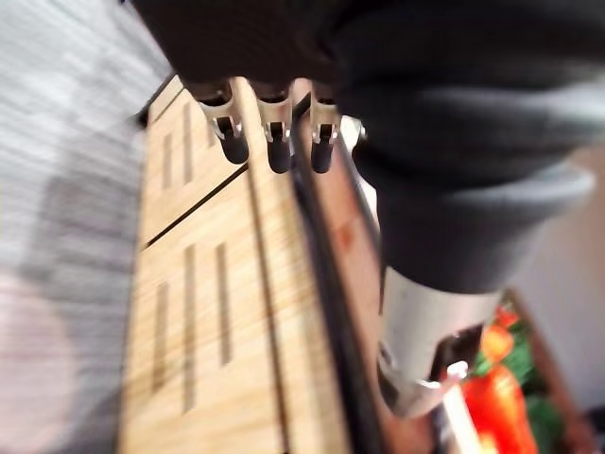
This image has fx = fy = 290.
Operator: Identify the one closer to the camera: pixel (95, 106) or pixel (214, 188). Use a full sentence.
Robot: Pixel (95, 106) and pixel (214, 188) differ in depth, and the closer of them is pixel (214, 188).
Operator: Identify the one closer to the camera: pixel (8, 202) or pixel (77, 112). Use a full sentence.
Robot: Pixel (8, 202) and pixel (77, 112) differ in depth, and the closer of them is pixel (8, 202).
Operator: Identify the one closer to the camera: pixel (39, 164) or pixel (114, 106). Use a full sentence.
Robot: Pixel (39, 164) and pixel (114, 106) differ in depth, and the closer of them is pixel (39, 164).
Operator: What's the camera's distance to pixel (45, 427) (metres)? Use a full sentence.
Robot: From the viewpoint of this photo, pixel (45, 427) is 0.560m away.
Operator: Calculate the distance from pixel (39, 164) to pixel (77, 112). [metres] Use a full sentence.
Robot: Going straight from pixel (39, 164) to pixel (77, 112) covers 0.238m.
